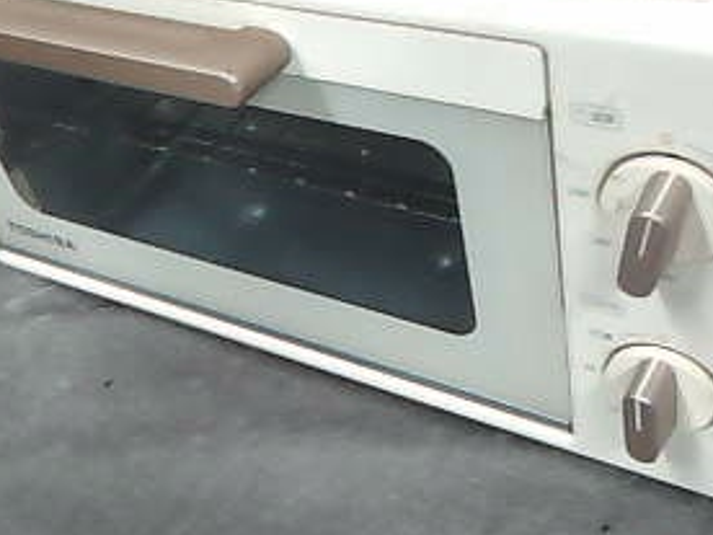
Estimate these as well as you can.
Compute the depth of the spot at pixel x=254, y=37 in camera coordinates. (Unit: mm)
345 mm
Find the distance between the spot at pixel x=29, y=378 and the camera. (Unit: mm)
527 mm
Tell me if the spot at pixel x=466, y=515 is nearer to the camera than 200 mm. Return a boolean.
false
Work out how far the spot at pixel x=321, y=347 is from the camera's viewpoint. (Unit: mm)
471 mm
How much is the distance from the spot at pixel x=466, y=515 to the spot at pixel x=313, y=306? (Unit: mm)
100 mm
